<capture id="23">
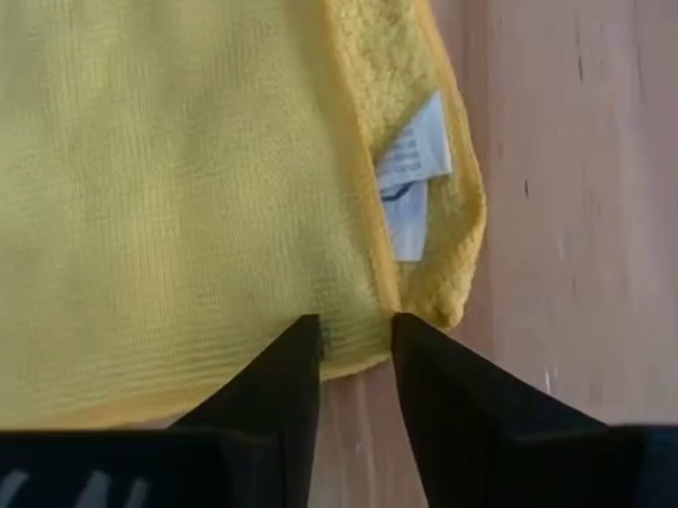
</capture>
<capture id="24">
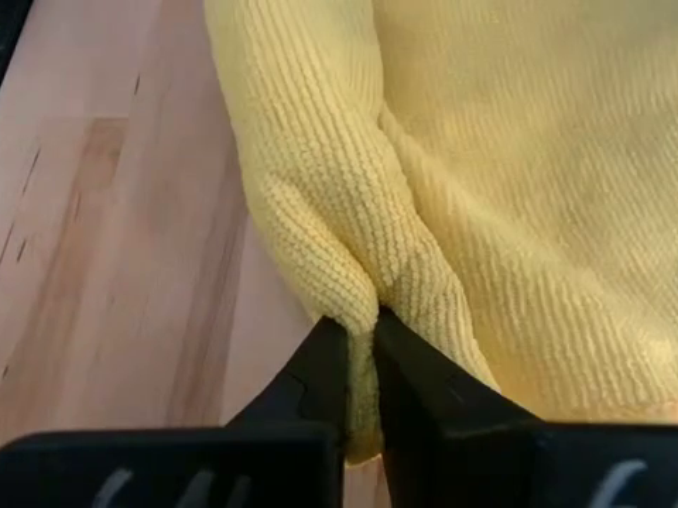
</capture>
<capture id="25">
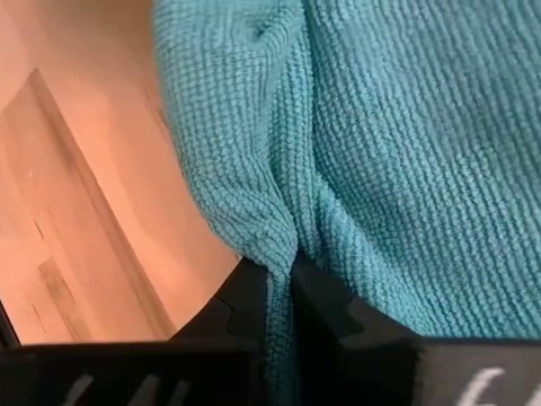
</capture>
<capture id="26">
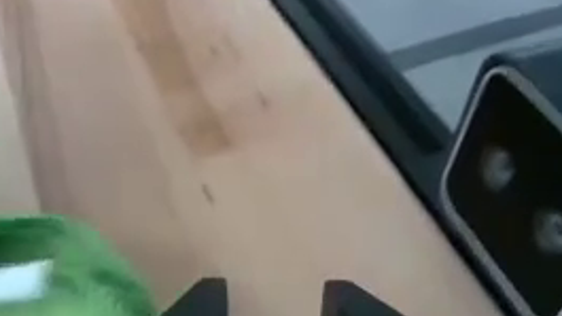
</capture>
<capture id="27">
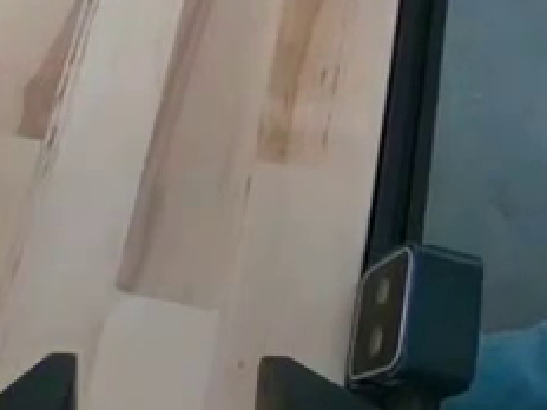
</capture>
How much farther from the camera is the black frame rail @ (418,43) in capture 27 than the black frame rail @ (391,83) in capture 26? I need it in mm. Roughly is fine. 143mm
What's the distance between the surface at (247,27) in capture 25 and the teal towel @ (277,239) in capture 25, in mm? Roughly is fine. 58mm
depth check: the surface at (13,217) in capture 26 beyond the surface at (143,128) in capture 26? no
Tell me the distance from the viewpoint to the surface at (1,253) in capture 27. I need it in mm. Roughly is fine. 293mm
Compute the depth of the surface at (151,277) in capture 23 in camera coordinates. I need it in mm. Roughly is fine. 108mm
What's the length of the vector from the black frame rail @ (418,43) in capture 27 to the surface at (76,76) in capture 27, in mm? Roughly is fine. 152mm
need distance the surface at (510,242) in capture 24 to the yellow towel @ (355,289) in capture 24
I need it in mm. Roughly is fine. 52mm
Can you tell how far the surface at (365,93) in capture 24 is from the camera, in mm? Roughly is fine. 128mm
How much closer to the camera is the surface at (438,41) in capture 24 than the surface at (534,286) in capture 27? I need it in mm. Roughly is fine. 1022mm
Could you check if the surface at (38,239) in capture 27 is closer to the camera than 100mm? no
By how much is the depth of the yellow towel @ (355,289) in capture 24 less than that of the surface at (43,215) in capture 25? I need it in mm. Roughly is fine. 53mm
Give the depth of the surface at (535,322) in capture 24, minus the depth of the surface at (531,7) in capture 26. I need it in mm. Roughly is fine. -1446mm
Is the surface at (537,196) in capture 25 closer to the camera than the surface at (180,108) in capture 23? yes
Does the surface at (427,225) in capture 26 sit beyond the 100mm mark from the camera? yes
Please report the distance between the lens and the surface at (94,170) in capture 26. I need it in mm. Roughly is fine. 196mm
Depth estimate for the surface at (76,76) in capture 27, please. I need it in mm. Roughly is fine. 327mm
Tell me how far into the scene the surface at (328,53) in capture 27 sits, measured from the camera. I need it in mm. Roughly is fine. 354mm
